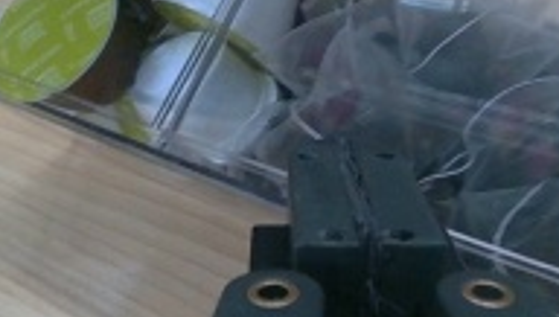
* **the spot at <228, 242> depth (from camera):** 0.253 m.
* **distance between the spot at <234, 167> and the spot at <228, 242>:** 0.082 m.
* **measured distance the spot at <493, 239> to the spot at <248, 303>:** 0.105 m.
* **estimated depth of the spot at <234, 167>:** 0.177 m.
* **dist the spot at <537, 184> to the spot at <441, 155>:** 0.027 m.
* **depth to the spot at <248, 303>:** 0.070 m.
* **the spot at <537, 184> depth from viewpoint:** 0.164 m.
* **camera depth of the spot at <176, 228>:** 0.264 m.
